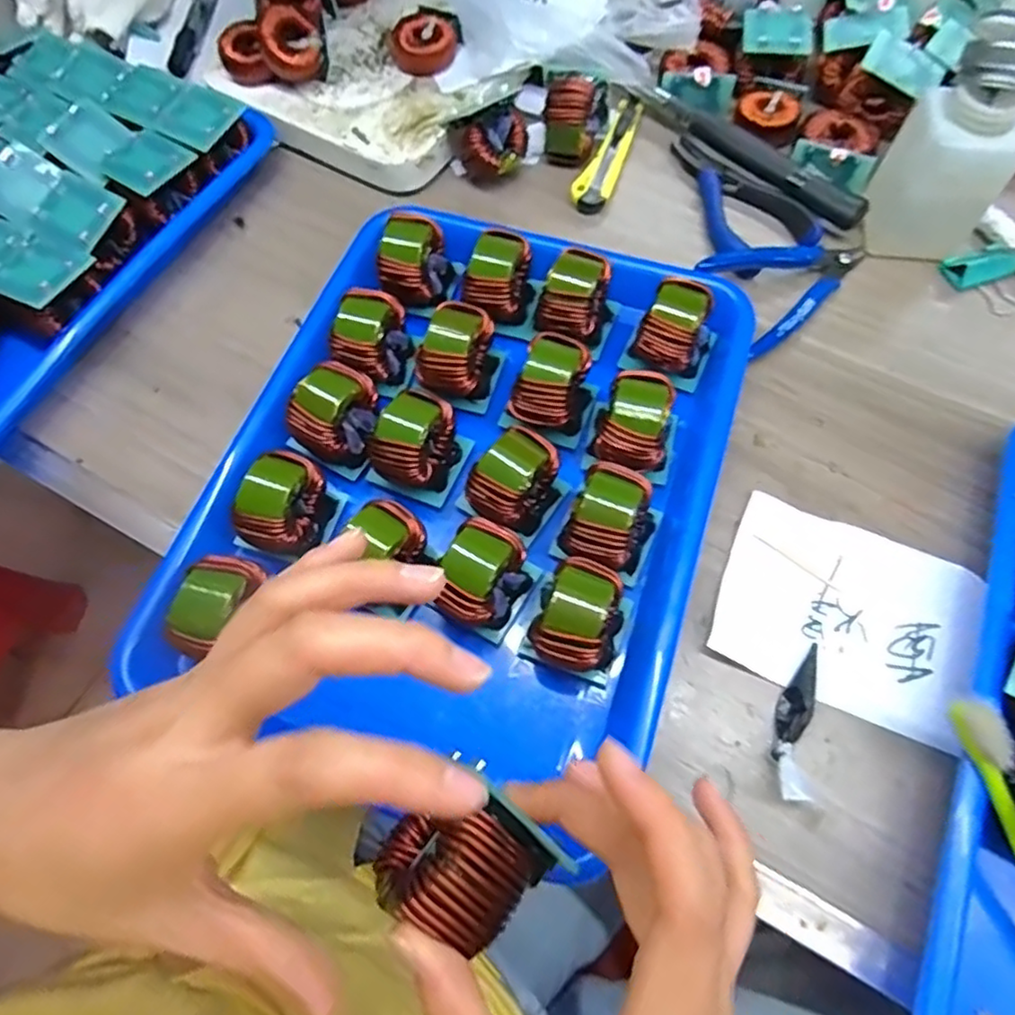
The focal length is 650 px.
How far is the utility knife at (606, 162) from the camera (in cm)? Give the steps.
Opposite edges: (640, 101), (580, 212)
Physical span across the line of sight: about 9.0 cm
Span in the image = sqrt((640 - 580)^2 + (212 - 101)^2) = 126 px
Depth = focal length * physical span / span in the image = 650 * 9.0 / 126 = 46.4 cm
